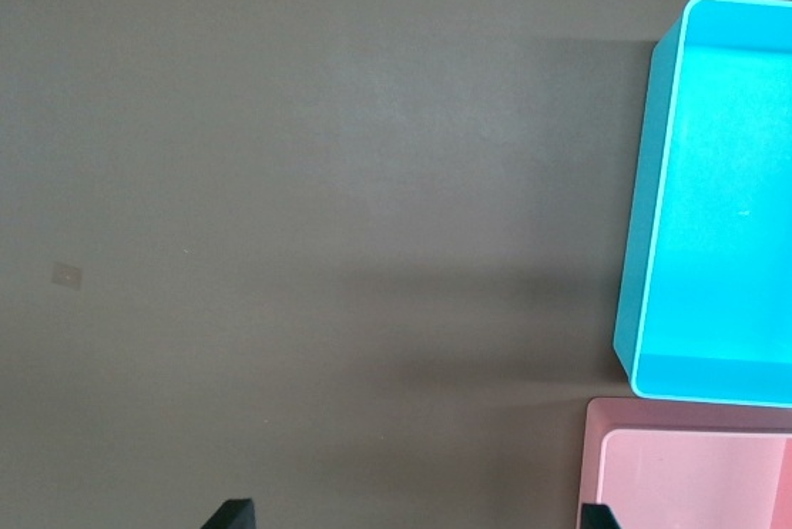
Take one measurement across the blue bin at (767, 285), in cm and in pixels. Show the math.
True span ≈ 32.4 cm
Edge pixels: (758, 403), (787, 2)
Span in the image = √((787 − 758)² + (403 − 2)²) = 402 px
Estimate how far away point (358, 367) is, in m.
0.584
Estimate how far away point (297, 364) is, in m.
0.584
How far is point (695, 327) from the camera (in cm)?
57.0
